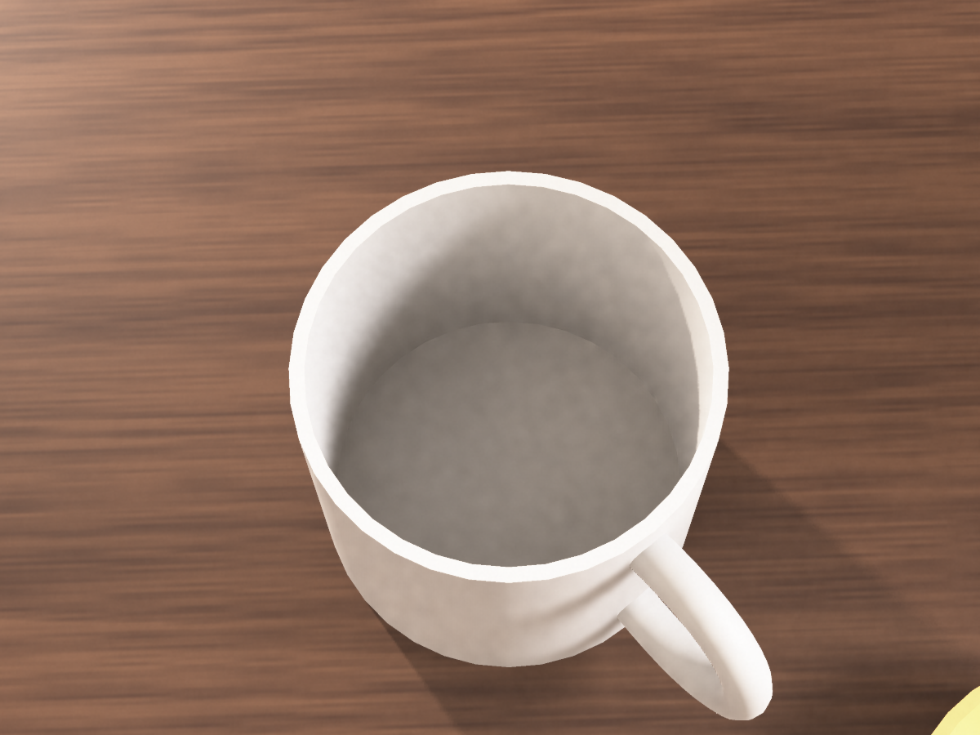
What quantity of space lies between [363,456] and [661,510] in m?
0.103

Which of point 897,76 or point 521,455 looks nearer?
point 521,455

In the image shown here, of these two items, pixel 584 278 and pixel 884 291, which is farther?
pixel 884 291

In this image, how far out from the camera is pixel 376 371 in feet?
1.419

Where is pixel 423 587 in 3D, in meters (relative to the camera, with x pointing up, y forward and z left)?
(-0.044, 0.362, 0.013)

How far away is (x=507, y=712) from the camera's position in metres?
0.413

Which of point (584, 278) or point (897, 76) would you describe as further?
point (897, 76)

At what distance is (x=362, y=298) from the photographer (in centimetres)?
39.1

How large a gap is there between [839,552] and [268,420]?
138mm

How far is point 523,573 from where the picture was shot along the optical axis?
0.344 m

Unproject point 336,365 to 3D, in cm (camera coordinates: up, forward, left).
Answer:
(0.0, 39.8, 3.4)

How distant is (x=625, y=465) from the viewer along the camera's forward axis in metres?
0.429

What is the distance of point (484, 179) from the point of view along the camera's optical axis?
1.227 ft

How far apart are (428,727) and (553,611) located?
0.059 metres

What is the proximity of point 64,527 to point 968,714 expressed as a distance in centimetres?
20.9

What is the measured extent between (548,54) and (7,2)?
0.143 metres

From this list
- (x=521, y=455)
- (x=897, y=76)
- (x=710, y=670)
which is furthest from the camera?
(x=897, y=76)

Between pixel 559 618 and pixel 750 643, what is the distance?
43 mm

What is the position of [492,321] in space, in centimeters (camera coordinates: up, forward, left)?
(1.1, 44.1, -0.1)

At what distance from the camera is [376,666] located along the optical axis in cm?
41.7

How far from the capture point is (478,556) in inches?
16.59

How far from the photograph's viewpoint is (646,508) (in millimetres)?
425

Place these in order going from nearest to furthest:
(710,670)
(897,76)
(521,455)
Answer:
(710,670), (521,455), (897,76)
